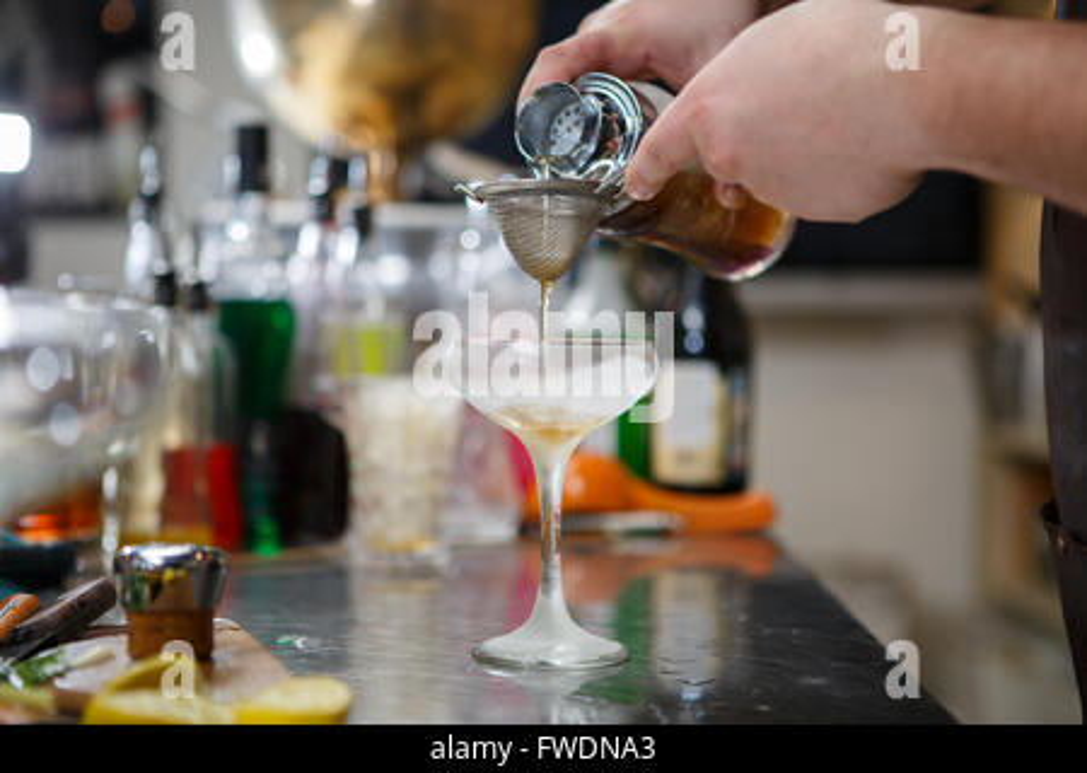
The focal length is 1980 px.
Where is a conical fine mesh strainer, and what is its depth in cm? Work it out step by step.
Pixel: (544, 221)
Endpoints: (460, 189), (595, 228)
Span in pixels = √((595 − 460)² + (228 − 189)²) = 141 px
Real span ≈ 6.5 cm
Distance from the camera = focal length × real span ÷ span in pixels = 1980 × 6.5 ÷ 141 = 91.3 cm
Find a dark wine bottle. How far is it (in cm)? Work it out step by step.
Pixel: (704, 394)
Endpoints: (696, 491), (713, 281)
Span in pixels = √((713 − 696)² + (491 − 281)²) = 211 px
Real span ≈ 15.8 cm
Distance from the camera = focal length × real span ÷ span in pixels = 1980 × 15.8 ÷ 211 = 148.3 cm
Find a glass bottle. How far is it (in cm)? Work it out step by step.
Pixel: (254, 332)
Endpoints: (250, 124), (264, 554)
Span in pixels = √((264 − 250)² + (554 − 124)²) = 430 px
Real span ≈ 28.2 cm
Distance from the camera = focal length × real span ÷ span in pixels = 1980 × 28.2 ÷ 430 = 129.9 cm
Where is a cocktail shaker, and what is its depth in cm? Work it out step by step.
Pixel: (605, 158)
Endpoints: (530, 97), (771, 264)
Span in pixels = √((771 − 530)² + (264 − 97)²) = 293 px
Real span ≈ 14.0 cm
Distance from the camera = focal length × real span ÷ span in pixels = 1980 × 14.0 ÷ 293 = 94.6 cm
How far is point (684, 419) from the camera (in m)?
1.478
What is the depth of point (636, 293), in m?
1.567
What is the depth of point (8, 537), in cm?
107.8
